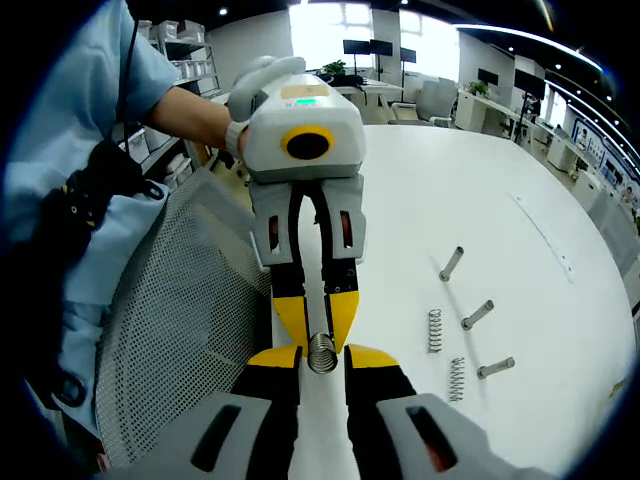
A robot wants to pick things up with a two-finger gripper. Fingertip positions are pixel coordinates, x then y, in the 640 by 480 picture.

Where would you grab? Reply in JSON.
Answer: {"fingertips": [[473, 300], [481, 331]]}

